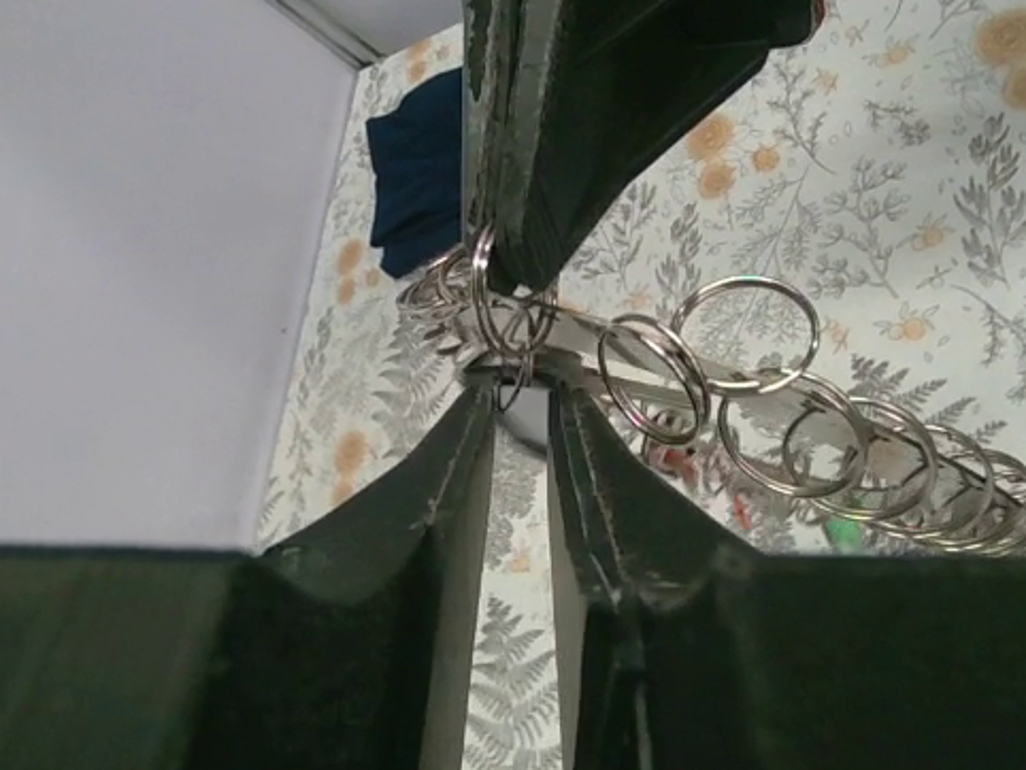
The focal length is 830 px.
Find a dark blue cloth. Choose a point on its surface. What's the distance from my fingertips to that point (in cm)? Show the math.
Where the fingertips would meet: pixel (513, 406), depth ~ 14.9 cm
Dark blue cloth: pixel (414, 141), depth ~ 79.3 cm
Ahead = object depth - fingertip depth = 79.3 - 14.9 = 64.4 cm
Right of the fingertips ~ -11.2 cm
Down from the fingertips ~ -17.3 cm
Distance = sqrt(ahead**2 + right**2 + down**2) = sqrt(64.4**2 + (-11.2)**2 + (-17.3)**2) = 67.6 cm
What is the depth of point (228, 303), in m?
0.82
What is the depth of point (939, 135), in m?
0.51
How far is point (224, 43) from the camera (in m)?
0.87
